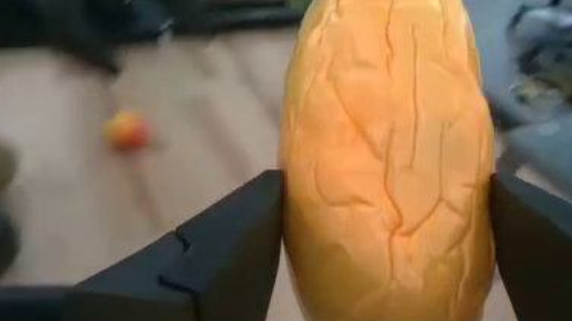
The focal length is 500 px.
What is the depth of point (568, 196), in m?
0.26
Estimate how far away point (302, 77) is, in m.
0.11
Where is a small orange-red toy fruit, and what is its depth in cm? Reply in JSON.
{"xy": [127, 135], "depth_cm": 42.1}
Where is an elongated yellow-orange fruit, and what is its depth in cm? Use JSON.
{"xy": [386, 150], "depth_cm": 9.6}
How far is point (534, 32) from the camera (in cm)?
318.7
